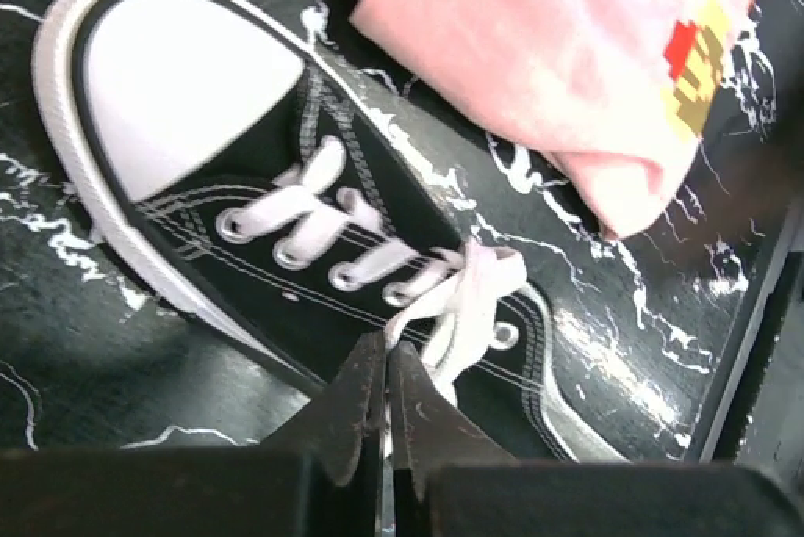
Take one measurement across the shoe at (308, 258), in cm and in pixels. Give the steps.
Physical span ≈ 8.2 cm
Edge pixels: (231, 337), (404, 163)
Span in the image = sqrt((404 - 231)^2 + (337 - 163)^2) = 245 px
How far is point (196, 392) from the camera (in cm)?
20.1
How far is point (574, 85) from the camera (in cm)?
25.9
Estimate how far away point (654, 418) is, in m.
0.321
